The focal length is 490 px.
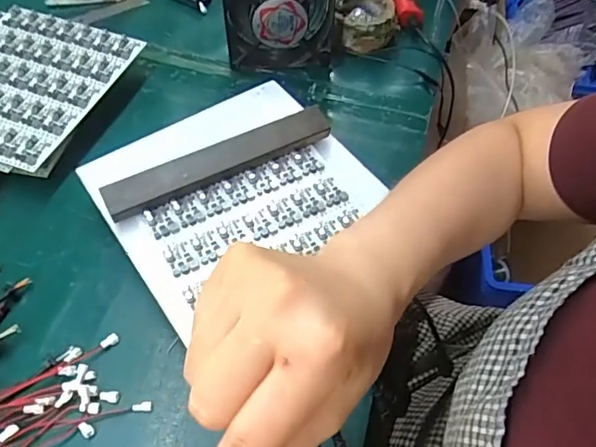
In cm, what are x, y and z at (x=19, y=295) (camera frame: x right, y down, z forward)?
(-23.3, 6.1, 41.7)

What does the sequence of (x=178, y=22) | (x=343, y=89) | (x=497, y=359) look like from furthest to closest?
(x=178, y=22) > (x=343, y=89) > (x=497, y=359)

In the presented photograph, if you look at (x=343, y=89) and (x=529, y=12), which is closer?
(x=343, y=89)

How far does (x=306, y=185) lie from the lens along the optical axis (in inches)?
17.40

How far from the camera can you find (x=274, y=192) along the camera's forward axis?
1.432 feet

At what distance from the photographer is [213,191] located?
436 millimetres

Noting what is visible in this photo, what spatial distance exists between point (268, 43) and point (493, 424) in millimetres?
466

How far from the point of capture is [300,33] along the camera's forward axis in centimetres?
55.3

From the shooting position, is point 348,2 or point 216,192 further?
point 348,2

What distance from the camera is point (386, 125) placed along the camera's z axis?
540mm

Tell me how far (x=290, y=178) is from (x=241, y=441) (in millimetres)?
309

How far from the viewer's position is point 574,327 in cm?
22.7

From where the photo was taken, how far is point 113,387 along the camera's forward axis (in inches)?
14.65

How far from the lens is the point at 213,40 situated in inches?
24.30

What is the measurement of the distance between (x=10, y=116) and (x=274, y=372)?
0.452 meters

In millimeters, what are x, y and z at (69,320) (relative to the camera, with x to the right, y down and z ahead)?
(-188, 80, 408)

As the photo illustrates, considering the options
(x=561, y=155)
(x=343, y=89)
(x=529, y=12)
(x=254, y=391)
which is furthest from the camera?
(x=529, y=12)

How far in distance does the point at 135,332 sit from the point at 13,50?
353 millimetres

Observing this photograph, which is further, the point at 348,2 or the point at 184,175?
the point at 348,2

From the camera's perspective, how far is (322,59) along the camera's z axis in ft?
1.936

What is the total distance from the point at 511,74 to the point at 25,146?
807 mm

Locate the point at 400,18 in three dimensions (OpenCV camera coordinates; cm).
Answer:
(13.1, -26.3, 63.3)

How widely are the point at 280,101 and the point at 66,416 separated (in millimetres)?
349
